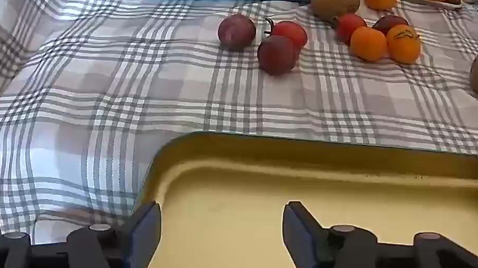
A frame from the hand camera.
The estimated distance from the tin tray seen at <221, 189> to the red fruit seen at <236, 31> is 17.3 cm.
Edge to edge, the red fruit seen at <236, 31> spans 4.0 cm.
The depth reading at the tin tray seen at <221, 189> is 29.1 cm.
